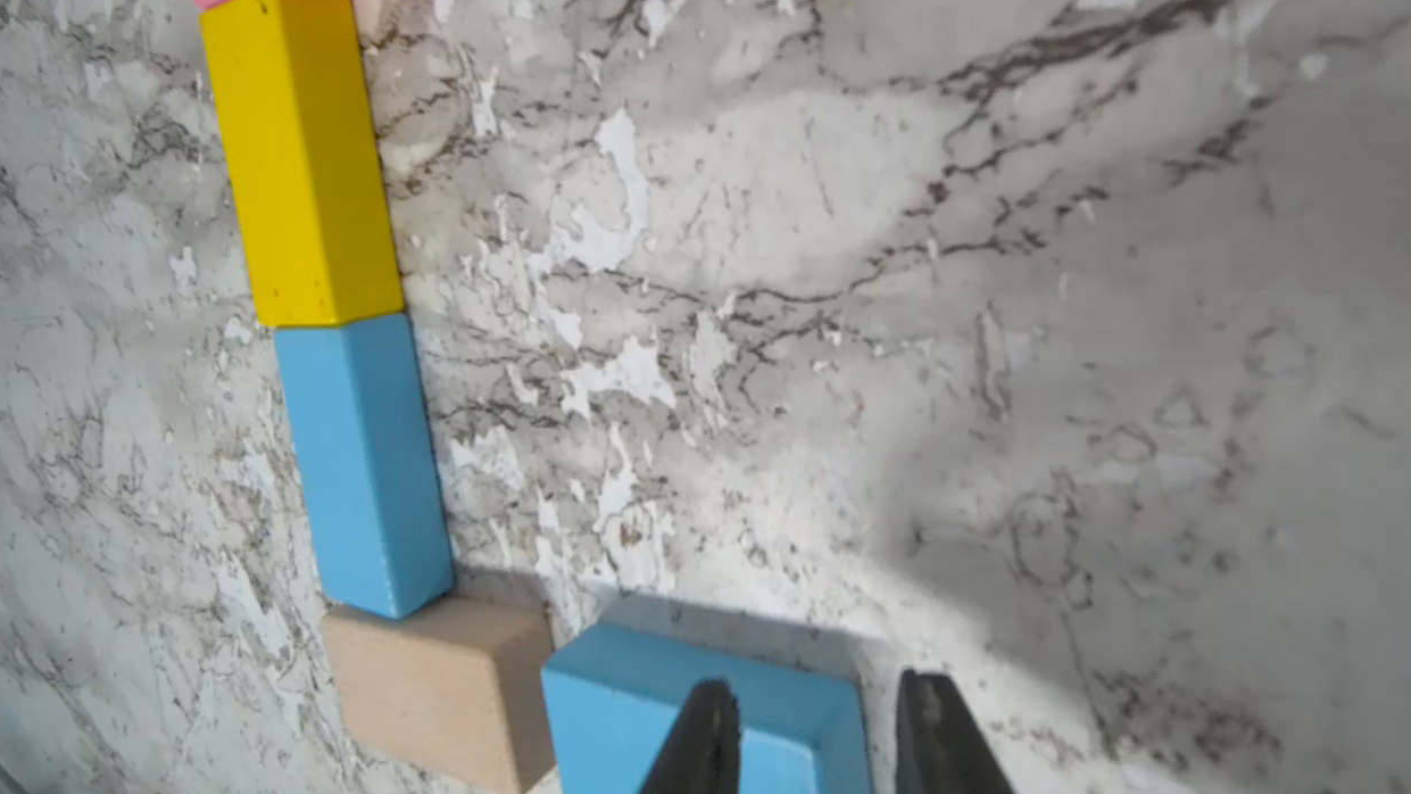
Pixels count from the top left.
Seen from the camera, does reaching the end light blue block at pixel (x=802, y=786) from its left put the hand between the tan block at pixel (x=436, y=702) and the end light blue block at pixel (x=802, y=786)?
Yes.
If you crop this photo from the top edge downward, is the tan block at pixel (x=436, y=702) the last of the two to be cut away, compared with the spine light blue block at pixel (x=366, y=465)?
Yes.
If the spine light blue block at pixel (x=366, y=465) tows the end light blue block at pixel (x=802, y=786) behind it, which way is the pair heading in the image, left or right?
Left.
If you cropped rows off the bottom of the photo one at a time, which of the spine light blue block at pixel (x=366, y=465) or the tan block at pixel (x=436, y=702) would disappear first?
The tan block.
Imagine arms parked at each side of the frame. Which arm, right or left, would need to stretch less to reach the tan block at pixel (x=436, y=702)?
Left.
